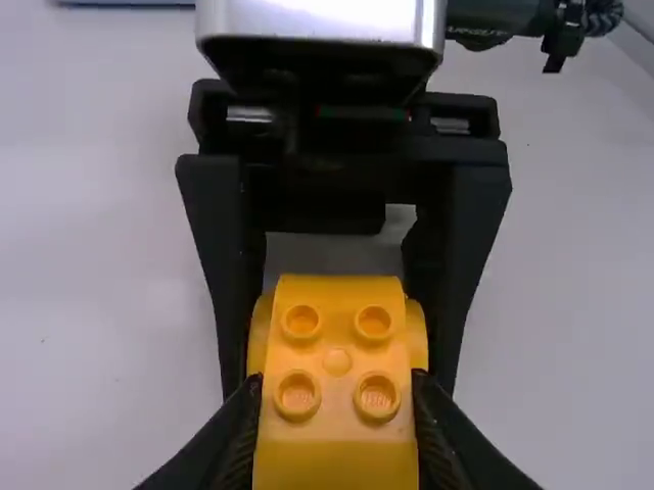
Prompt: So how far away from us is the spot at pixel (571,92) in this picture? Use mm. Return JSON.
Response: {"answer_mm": 282}

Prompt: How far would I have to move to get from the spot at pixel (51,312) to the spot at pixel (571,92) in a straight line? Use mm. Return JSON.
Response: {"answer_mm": 338}

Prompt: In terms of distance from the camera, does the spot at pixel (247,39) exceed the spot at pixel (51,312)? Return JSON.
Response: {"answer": false}

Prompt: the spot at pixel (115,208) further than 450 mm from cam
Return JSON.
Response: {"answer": false}

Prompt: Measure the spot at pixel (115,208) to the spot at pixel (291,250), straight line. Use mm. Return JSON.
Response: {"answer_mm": 92}

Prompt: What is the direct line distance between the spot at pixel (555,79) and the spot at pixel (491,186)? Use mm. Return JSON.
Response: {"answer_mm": 239}

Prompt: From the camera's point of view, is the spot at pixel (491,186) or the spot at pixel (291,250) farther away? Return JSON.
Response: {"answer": "spot at pixel (291,250)"}

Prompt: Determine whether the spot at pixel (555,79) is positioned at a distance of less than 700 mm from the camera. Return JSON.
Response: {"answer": true}

